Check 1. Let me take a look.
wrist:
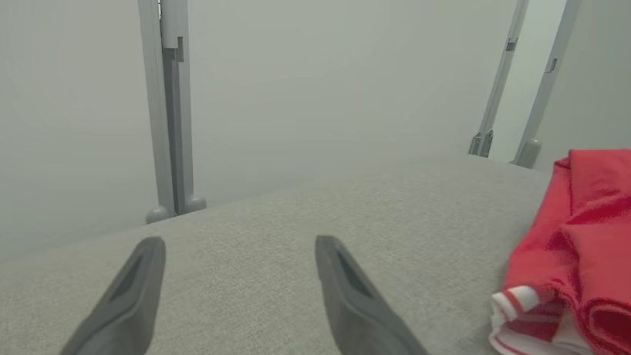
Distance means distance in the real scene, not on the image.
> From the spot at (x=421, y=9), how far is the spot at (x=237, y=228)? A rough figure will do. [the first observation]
approx. 76 cm
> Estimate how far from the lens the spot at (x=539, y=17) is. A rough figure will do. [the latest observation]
approx. 115 cm
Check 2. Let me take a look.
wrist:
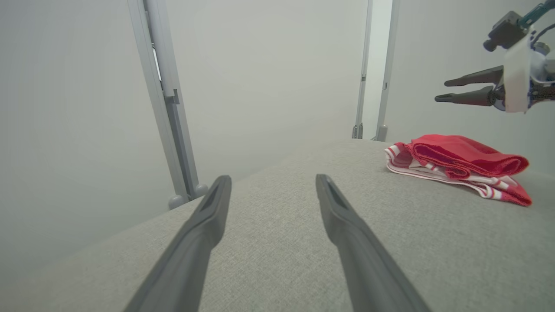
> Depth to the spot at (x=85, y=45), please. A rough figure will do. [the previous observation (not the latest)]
approx. 46 cm
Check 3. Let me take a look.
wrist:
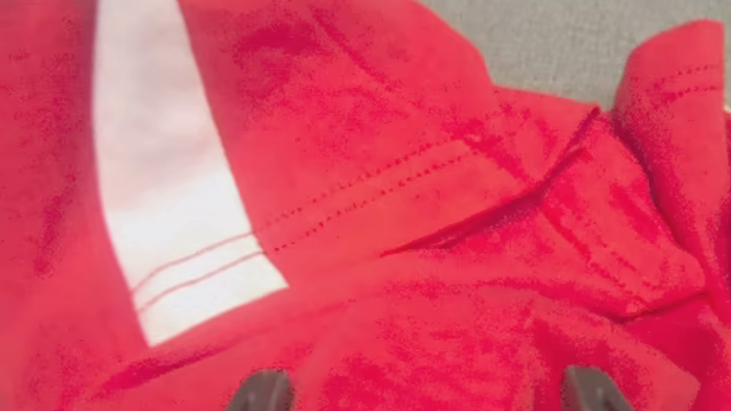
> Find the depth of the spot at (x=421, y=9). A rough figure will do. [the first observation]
approx. 89 cm
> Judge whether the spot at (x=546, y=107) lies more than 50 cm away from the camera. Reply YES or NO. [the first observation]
YES
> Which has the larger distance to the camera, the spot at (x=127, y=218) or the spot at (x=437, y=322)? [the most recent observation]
the spot at (x=127, y=218)
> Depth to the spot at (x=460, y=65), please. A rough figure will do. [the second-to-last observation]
approx. 82 cm
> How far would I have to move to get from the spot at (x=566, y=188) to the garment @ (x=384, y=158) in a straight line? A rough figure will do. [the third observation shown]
approx. 4 cm
